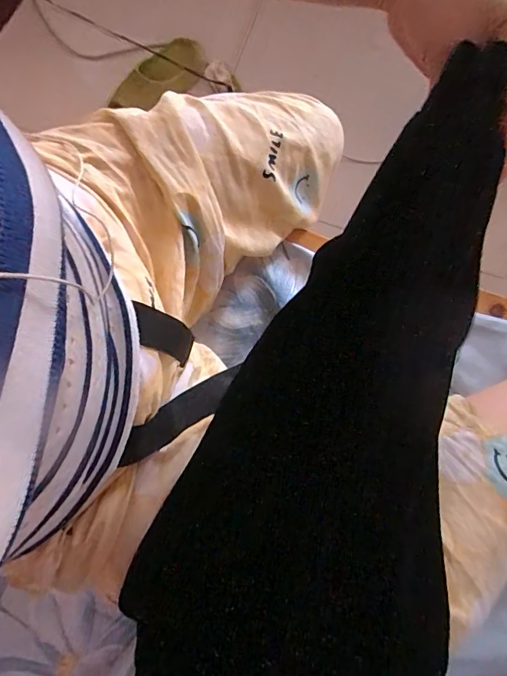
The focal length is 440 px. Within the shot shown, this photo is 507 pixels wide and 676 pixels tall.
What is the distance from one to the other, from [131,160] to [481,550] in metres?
0.461

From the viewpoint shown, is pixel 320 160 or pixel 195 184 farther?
pixel 320 160

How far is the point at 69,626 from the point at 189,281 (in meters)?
0.398

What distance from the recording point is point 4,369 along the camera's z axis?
215mm

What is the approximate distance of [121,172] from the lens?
0.421m

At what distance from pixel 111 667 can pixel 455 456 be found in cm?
42.0

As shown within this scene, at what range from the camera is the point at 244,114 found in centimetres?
47.1

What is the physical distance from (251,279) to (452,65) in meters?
0.348

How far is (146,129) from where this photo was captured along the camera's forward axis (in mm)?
425

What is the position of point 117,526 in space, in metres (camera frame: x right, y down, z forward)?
(-0.107, 0.148, 0.370)

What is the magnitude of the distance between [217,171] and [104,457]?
0.954 ft

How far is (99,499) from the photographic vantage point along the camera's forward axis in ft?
1.208

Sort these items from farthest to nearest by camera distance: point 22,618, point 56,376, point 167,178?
point 22,618, point 167,178, point 56,376

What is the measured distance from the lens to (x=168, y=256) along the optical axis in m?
0.424

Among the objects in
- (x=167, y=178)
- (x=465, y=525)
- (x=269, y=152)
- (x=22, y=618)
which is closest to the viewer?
(x=465, y=525)

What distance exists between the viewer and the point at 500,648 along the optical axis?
0.476 meters

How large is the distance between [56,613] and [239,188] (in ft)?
1.657

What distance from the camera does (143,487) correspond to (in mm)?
375

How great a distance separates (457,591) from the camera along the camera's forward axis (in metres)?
0.341

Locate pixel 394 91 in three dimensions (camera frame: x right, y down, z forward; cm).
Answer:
(34.0, -59.6, 101.4)

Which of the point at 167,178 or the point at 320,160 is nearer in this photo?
the point at 167,178

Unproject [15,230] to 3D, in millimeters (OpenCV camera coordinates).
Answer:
(-111, -52, 211)

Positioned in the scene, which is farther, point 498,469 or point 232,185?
point 232,185
